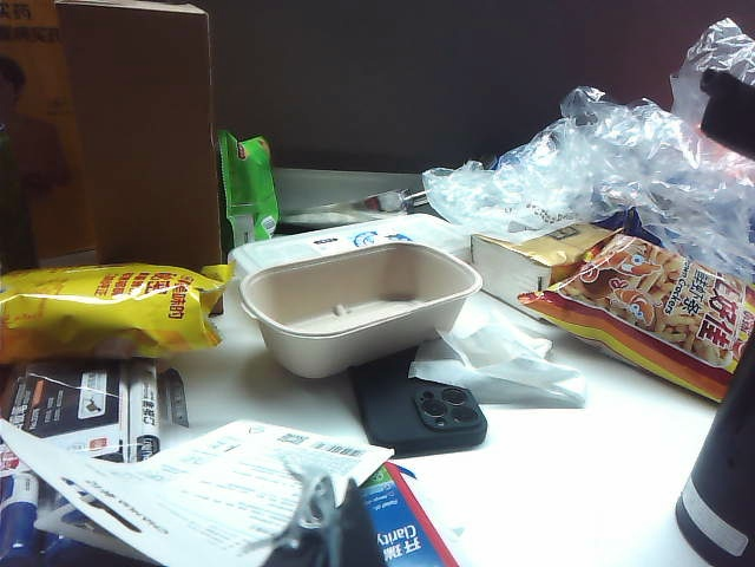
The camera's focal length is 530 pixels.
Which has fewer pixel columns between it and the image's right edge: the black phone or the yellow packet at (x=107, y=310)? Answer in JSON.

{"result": "the black phone"}

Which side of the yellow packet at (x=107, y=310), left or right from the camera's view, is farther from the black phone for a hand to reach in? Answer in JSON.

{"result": "left"}

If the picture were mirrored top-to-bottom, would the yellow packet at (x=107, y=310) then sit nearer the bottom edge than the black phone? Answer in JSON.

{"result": "yes"}

